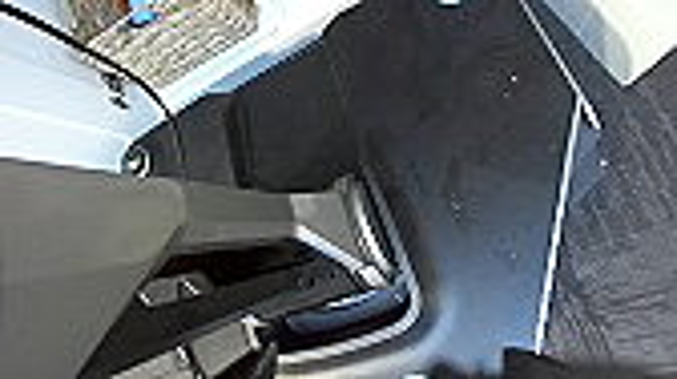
The camera is separated from pixel x=654, y=175 by 0.57 m.
Pixel x=630, y=18 appears at a camera distance of 0.45 m.
Pixel x=610, y=243 is at a depth of 0.59 m.
The distance of pixel x=396, y=336 from pixel x=610, y=243 is about 0.46 m.
A string stretched from pixel x=542, y=195 to pixel x=654, y=175 would measure 0.38 m.
Pixel x=211, y=211 appears at a camera distance of 0.18 m.
The real-world distance between pixel x=211, y=211 and pixel x=130, y=276 is approximately 0.06 m.
